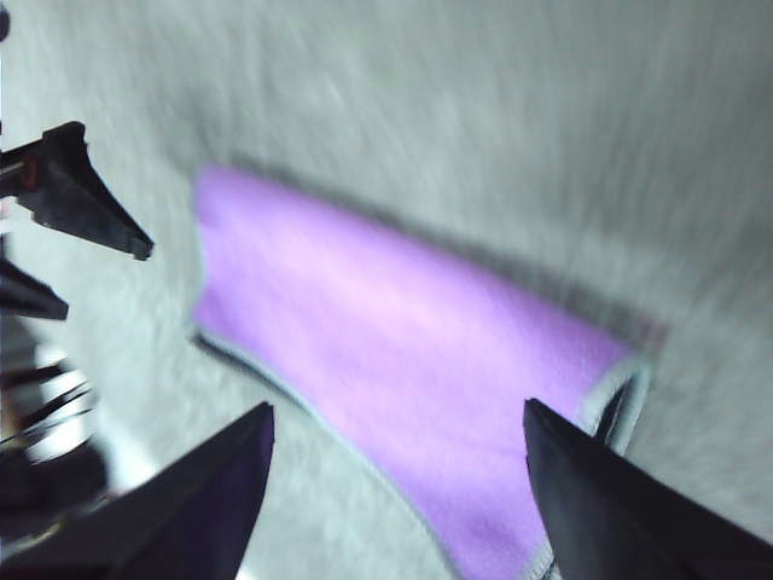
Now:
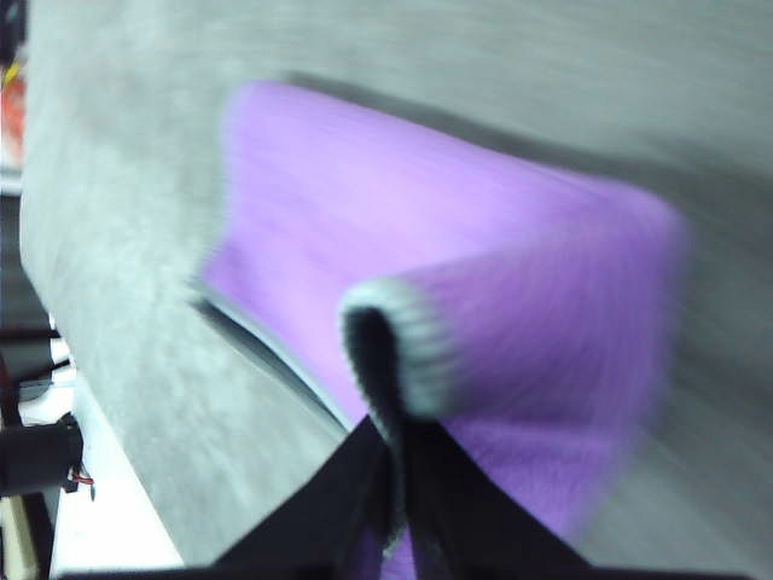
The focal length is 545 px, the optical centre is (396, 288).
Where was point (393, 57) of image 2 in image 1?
[303, 152]
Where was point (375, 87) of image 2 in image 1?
[294, 172]
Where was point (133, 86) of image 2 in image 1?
[107, 156]
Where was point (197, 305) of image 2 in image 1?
[192, 338]
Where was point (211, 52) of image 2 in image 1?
[170, 134]
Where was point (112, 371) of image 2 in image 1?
[128, 396]
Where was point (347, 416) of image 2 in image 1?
[309, 406]
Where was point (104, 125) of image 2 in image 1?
hidden
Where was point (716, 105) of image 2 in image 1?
[479, 197]
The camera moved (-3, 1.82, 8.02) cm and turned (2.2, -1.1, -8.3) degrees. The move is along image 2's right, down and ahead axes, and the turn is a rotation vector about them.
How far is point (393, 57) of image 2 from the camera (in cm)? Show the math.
Same point in image 1: (303, 152)
Lens distortion: small
Without the rotation = (303, 152) rotated by (-2.2, 1.1, 8.3) degrees = (333, 163)
Disparity in y = 163 − 57 = 106 px
Pixels from centre = 163 − 288 = -125 px
Depth = (focal length × move down − pixels from centre × move ahead) ÷ disparity = (545 × 1.82 − (-125) × 8.02) ÷ 106 = (991.9 − (-1002.5)) ÷ 106 = 1994.4 ÷ 106 = 18.8 cm
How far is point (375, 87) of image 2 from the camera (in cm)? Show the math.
Same point in image 1: (294, 172)
Lens distortion: small
Without the rotation = (294, 172) rotated by (-2.2, 1.1, 8.3) degrees = (322, 181)
Disparity in y = 181 − 87 = 94 px
Pixels from centre = 181 − 288 = -107 px
Depth = (focal length × move down − pixels from centre × move ahead) ÷ disparity = (545 × 1.82 − (-107) × 8.02) ÷ 94 = (991.9 − (-858.14)) ÷ 94 = 1850.04 ÷ 94 = 19.7 cm
